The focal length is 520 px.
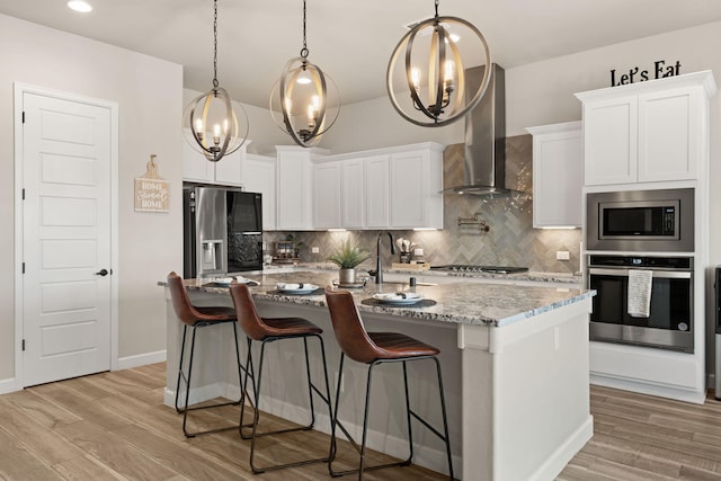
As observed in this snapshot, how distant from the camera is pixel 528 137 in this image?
17.2ft

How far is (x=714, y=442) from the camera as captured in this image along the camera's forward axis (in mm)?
3098

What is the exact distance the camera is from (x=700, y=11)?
13.3 feet

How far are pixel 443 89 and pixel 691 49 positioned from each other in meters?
3.16

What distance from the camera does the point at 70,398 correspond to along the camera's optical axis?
397 cm

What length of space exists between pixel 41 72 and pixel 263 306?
2784 millimetres

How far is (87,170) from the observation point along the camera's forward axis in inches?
179

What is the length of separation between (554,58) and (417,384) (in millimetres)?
3788

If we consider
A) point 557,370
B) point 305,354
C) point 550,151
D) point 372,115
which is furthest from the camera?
point 372,115

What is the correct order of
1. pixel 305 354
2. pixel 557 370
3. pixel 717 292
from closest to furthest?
pixel 557 370
pixel 305 354
pixel 717 292

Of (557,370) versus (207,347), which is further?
(207,347)

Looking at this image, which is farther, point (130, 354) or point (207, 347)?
point (130, 354)

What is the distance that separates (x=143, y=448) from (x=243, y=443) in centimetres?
57

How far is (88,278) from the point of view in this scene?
15.0 feet

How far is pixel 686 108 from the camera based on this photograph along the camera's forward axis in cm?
388

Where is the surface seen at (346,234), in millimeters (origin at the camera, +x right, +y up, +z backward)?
(-184, 74, -6801)

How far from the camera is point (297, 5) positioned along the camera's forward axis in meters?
3.88

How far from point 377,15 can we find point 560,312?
2712 millimetres

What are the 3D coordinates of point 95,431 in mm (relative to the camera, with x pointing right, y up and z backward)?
(-1676, -1210, -3281)

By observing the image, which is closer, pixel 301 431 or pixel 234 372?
pixel 301 431

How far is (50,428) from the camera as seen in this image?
3336 mm

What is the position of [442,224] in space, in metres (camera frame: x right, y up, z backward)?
(0.92, 0.18, -5.84)

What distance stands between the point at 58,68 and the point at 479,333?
422 cm
